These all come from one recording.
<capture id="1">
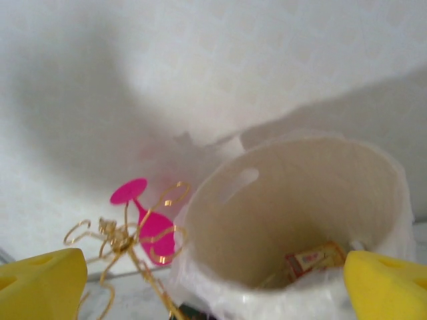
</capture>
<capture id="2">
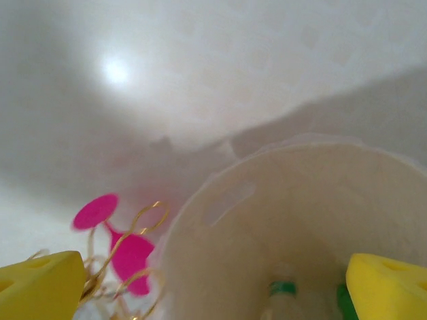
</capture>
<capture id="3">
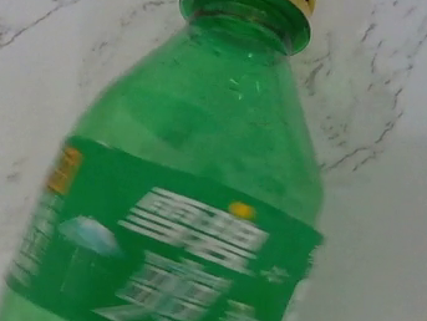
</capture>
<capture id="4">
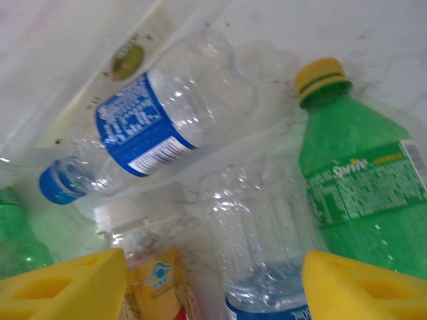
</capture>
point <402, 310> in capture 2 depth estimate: 0.067 m
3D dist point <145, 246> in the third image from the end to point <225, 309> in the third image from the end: 0.168 m
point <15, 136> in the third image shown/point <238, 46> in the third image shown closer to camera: point <238, 46> in the third image shown
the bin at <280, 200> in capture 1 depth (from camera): 0.471 m
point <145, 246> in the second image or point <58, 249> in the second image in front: point <145, 246> in the second image
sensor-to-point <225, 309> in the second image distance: 0.355 m
